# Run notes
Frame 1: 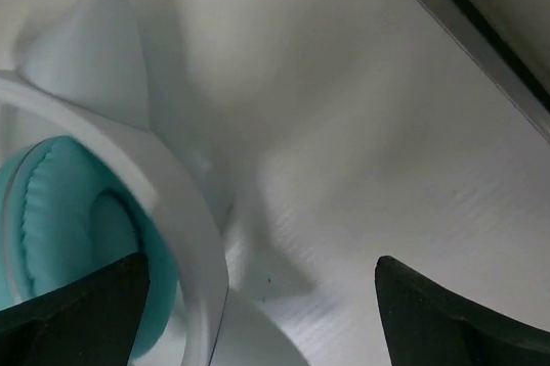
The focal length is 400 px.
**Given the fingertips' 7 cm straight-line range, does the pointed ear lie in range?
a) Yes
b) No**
b) No

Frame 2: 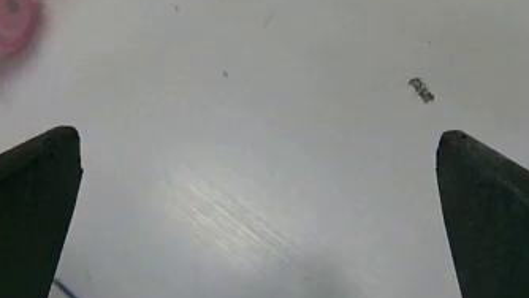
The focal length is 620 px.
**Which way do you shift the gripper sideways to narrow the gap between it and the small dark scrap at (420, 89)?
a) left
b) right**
b) right

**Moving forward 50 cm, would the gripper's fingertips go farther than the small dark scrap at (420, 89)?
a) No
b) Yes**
b) Yes

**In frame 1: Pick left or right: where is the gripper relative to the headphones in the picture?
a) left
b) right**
b) right

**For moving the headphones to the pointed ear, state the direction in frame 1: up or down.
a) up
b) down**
a) up

